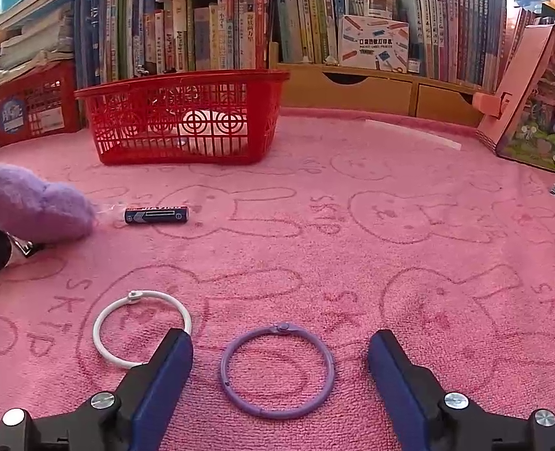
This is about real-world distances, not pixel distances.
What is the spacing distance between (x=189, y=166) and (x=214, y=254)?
0.484 ft

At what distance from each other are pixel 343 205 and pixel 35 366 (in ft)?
0.692

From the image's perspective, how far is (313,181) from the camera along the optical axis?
27.1 cm

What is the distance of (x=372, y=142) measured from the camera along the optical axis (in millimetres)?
391

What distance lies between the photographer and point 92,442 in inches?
2.01

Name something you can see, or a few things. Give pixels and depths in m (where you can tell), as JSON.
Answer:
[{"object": "pink rabbit-print cloth", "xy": [441, 190], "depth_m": 0.267}, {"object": "purple plastic ring", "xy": [277, 373]}, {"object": "white plastic ring", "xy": [141, 329]}]

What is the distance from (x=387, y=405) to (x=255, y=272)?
95 mm

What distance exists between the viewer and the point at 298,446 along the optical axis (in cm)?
8.6

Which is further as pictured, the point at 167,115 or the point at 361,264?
the point at 167,115

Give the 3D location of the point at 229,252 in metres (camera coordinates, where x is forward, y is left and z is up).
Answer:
(0.180, 0.027, -0.014)

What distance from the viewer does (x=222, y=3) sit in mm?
480

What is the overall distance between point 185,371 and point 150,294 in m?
0.053

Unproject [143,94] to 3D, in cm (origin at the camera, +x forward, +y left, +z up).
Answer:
(26.4, 12.0, 12.0)

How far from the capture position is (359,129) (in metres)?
0.450

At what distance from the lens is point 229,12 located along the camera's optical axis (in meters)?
0.483

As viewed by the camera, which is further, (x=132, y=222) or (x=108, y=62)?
(x=108, y=62)

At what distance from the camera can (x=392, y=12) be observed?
1.521 ft

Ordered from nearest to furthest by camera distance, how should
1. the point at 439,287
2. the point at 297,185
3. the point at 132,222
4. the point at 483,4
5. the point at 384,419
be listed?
1. the point at 384,419
2. the point at 439,287
3. the point at 132,222
4. the point at 297,185
5. the point at 483,4
